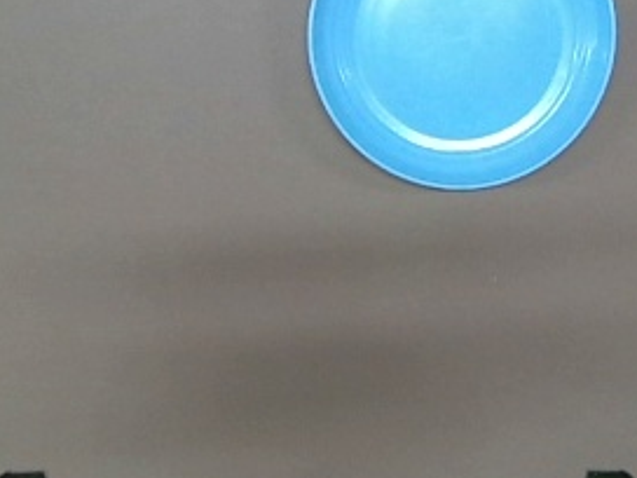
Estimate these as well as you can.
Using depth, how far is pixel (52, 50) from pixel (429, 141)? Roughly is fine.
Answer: 26 centimeters
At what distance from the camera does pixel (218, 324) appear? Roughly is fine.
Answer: 65 centimeters
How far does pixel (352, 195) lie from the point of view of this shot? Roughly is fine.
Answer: 62 centimeters
